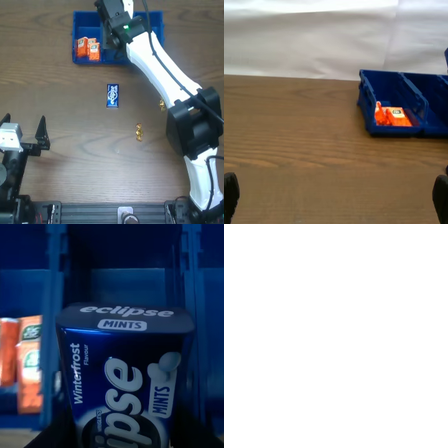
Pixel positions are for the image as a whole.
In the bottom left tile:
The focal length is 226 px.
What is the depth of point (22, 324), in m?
0.214
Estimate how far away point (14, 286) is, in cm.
24.0
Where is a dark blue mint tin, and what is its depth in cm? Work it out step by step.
Pixel: (126, 377)
Opposite edges: (66, 377), (183, 377)
Apparent size = 183 - 66 = 117 px
True size: about 3.4 cm
Depth = focal length * true size / apparent size = 226 * 3.4 / 117 = 6.6 cm
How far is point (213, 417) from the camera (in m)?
0.199
